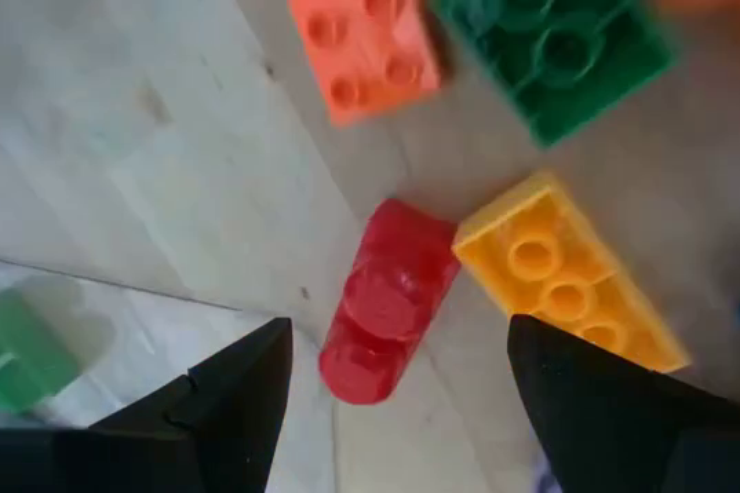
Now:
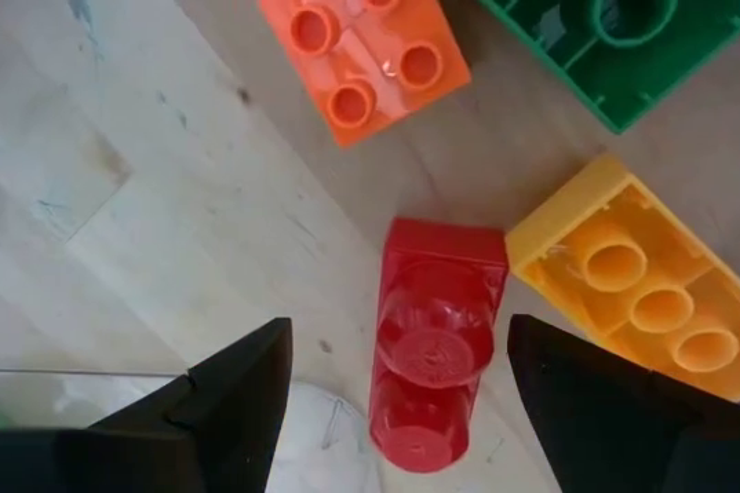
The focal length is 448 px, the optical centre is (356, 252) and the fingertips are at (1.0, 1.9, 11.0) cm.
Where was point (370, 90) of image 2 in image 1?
[360, 83]
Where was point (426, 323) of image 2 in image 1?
[385, 285]
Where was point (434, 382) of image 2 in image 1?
[380, 332]
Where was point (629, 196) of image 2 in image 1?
[548, 203]
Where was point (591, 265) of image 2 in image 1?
[517, 255]
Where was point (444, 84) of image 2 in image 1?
[416, 88]
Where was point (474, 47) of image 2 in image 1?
[451, 63]
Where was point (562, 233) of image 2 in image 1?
[495, 224]
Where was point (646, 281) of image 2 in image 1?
[558, 276]
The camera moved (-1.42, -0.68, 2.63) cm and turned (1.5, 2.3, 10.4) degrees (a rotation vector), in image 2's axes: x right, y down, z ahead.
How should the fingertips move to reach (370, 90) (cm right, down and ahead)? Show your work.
In image 1: (360, 83)
Lens distortion: small
With the camera's turn undone = (360, 83) rotated by (-1.5, -2.3, -10.4) degrees = (313, 100)
Parallax in x = 313 − 370 = -57 px
Pixels from centre = 313 − 356 = -43 px
Depth = (focal length × move right − pixels from centre × move ahead) ÷ parallax = (448 × (-1.42) − (-43) × 2.63) ÷ (-57) = (-636.16 − (-113.09)) ÷ (-57) = -523.07 ÷ (-57) = 9.2 cm
Right of the camera = (x − centre x) × depth ÷ focal length = (370 − 356) × 9.2 ÷ 448 = 0.3 cm
Down from the camera = (y − centre y) × depth ÷ focal length = (90 − 252) × 9.2 ÷ 448 = -3.3 cm
From the fingertips = (right, down, depth) − fingertips = (0.3, -3.3, 9.2) − (1.0, 1.9, 11.0) = (-0.7, -5.2, -1.8) cm
Would closing now pinch that exact spot? no
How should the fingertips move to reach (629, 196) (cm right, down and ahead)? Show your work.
In image 1: (548, 203)
Lens distortion: small
With the camera's turn undone = (548, 203) rotated by (-1.5, -2.3, -10.4) degrees = (516, 184)
Parallax in x = 516 − 629 = -113 px
Pixels from centre = 516 − 356 = 160 px
Depth = (focal length × move right − pixels from centre × move ahead) ÷ parallax = (448 × (-1.42) − 160 × 2.63) ÷ (-113) = (-636.16 − 420.8) ÷ (-113) = -1056.96 ÷ (-113) = 9.4 cm
Right of the camera = (x − centre x) × depth ÷ focal length = (629 − 356) × 9.4 ÷ 448 = 5.7 cm
Down from the camera = (y − centre y) × depth ÷ focal length = (196 − 252) × 9.4 ÷ 448 = -1.2 cm
From the fingertips = (right, down, depth) − fingertips = (5.7, -1.2, 9.4) − (1.0, 1.9, 11.0) = (4.7, -3.1, -1.6) cm
Would closing now pinch that exact spot? no
